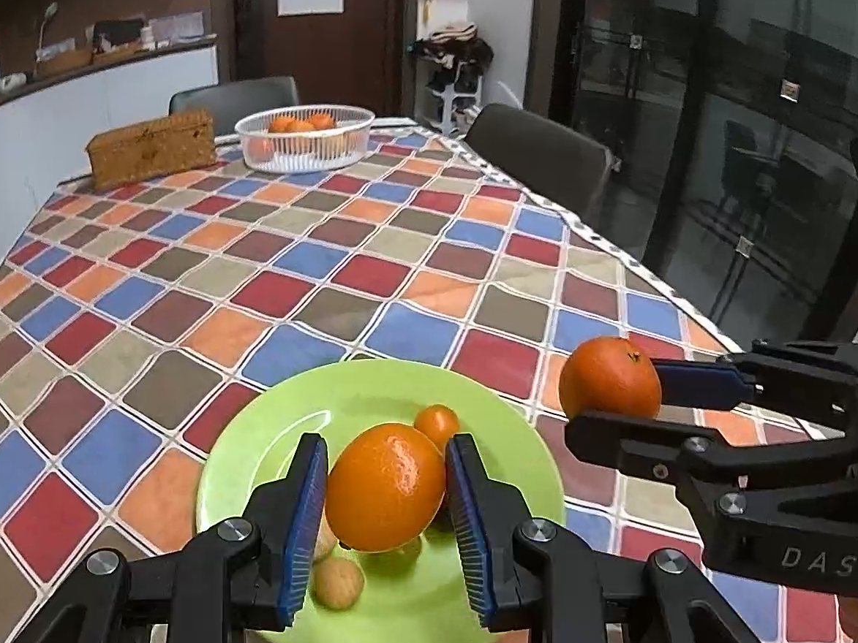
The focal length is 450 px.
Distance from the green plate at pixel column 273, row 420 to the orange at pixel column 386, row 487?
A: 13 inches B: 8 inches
B
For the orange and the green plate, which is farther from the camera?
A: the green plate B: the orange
A
